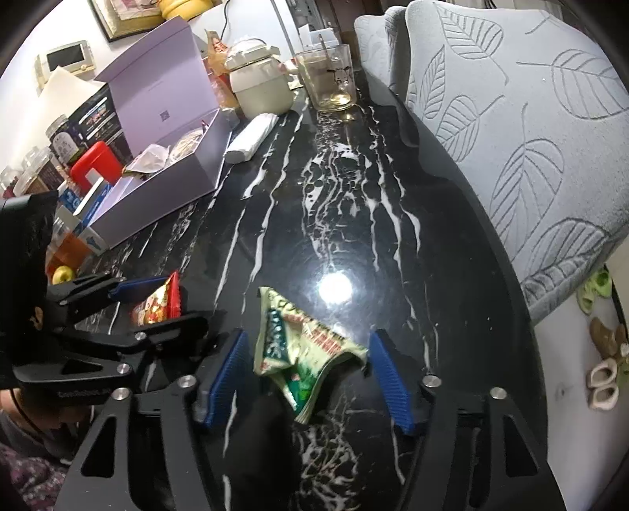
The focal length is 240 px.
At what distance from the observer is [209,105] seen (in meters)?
0.35

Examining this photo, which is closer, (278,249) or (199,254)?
(278,249)

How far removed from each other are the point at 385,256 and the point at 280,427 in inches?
4.86

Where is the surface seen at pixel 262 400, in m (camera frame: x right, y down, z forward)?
(-0.027, 0.076, 0.123)

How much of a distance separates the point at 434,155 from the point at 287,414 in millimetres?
258

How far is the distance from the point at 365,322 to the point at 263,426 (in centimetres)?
8.4

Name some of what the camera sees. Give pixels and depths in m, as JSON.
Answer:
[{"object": "green packet", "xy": [303, 350], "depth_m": 0.114}]

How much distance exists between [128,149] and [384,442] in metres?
0.64

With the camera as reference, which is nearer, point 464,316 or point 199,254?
point 464,316

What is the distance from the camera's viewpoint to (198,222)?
24.3 centimetres

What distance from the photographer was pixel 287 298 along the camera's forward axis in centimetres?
15.8

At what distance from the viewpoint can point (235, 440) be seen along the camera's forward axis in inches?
4.35

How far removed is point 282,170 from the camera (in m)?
0.25

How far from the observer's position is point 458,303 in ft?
0.40

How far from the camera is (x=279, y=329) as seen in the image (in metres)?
0.12

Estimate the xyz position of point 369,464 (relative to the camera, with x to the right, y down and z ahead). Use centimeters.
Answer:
(3.0, 9.7, 8.8)

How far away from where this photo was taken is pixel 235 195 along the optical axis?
0.822 feet
